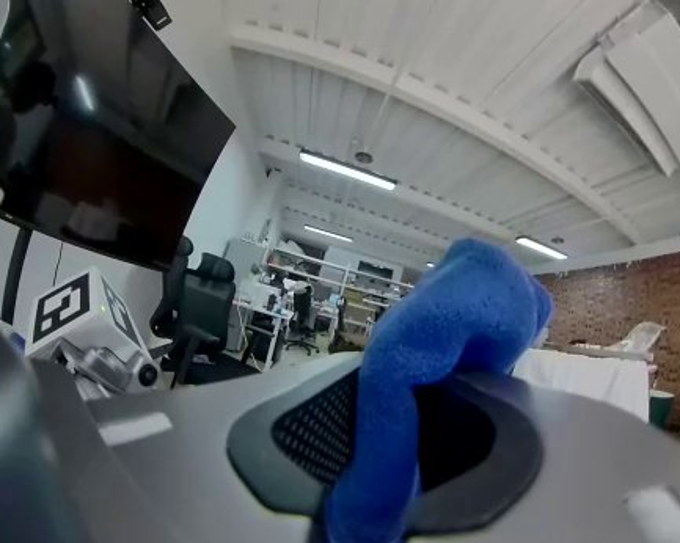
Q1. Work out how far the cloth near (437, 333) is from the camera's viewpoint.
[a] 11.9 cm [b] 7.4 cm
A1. [b] 7.4 cm

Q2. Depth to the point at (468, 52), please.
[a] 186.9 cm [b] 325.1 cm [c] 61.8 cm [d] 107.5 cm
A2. [d] 107.5 cm

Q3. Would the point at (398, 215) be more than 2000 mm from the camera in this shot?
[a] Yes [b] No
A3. [a] Yes

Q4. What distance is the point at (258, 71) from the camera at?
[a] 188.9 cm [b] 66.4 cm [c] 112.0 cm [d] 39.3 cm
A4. [a] 188.9 cm

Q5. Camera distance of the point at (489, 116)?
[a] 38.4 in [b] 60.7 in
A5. [b] 60.7 in

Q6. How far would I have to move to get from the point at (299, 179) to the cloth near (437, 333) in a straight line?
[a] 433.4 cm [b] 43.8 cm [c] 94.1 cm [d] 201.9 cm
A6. [a] 433.4 cm

